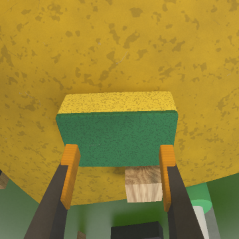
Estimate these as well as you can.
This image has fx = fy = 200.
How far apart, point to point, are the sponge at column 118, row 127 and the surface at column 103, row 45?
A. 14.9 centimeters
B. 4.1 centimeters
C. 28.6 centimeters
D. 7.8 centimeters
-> D. 7.8 centimeters
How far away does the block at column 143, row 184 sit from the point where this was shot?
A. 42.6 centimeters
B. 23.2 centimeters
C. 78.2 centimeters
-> B. 23.2 centimeters
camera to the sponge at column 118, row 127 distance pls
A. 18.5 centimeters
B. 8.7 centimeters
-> A. 18.5 centimeters
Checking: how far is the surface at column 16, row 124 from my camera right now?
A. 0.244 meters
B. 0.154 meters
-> A. 0.244 meters
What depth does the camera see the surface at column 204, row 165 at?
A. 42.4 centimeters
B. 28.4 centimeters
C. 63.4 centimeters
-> B. 28.4 centimeters
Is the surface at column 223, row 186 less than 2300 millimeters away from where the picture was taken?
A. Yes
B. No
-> A. Yes
